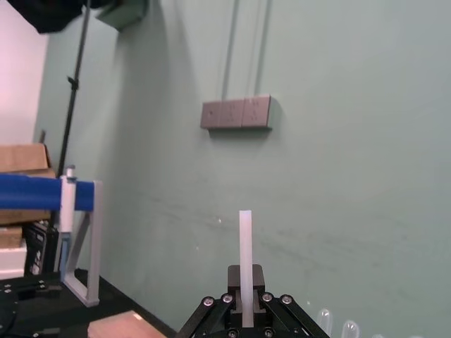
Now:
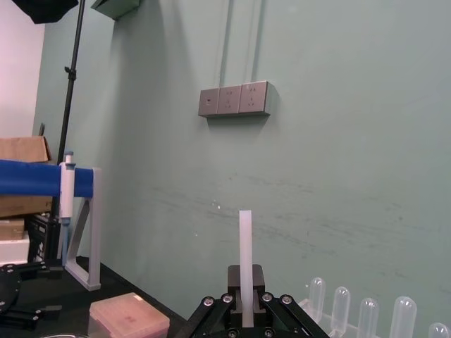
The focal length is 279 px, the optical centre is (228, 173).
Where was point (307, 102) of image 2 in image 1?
[310, 117]
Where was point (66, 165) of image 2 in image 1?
[67, 178]
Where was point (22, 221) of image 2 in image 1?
[20, 229]
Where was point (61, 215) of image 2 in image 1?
[61, 229]
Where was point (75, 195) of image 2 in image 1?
[76, 209]
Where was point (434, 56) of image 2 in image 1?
[437, 75]
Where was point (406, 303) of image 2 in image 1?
out of view
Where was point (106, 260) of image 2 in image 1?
[104, 272]
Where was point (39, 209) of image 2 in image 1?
[38, 216]
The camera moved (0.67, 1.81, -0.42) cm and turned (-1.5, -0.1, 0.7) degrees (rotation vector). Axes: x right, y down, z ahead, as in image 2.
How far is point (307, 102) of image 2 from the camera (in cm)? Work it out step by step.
Same point in image 1: (310, 117)
Lens distortion: small
With the camera's turn undone = (310, 117) rotated by (1.5, 0.1, -0.7) degrees = (310, 108)
Shift in y = 108 − 102 = 6 px, too small to triangulate
Depth ≈ 72.7 cm
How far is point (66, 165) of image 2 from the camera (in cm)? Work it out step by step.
Same point in image 1: (67, 178)
Lens distortion: small
With the camera's turn undone = (67, 178) rotated by (1.5, 0.1, -0.7) degrees = (68, 173)
Shift in y = 173 − 165 = 8 px, too small to triangulate
Depth ≈ 60.0 cm
